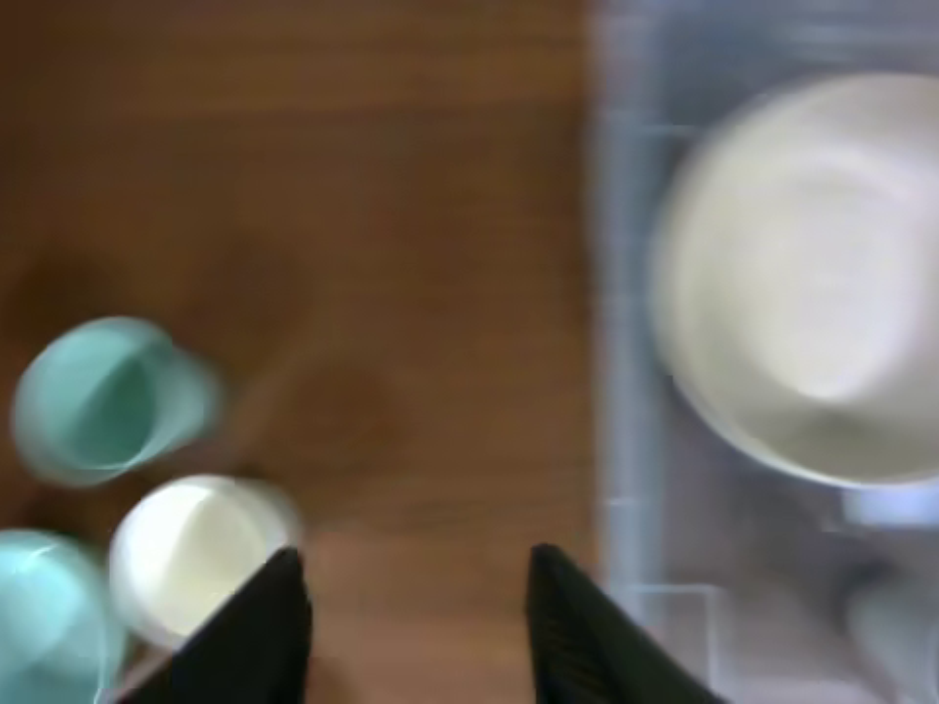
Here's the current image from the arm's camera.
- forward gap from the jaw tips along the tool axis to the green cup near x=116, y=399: 10.5 inches
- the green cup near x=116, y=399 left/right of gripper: left
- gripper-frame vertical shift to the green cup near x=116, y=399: down: 4.9 inches
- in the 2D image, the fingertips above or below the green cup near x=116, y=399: below
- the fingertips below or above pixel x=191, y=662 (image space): above
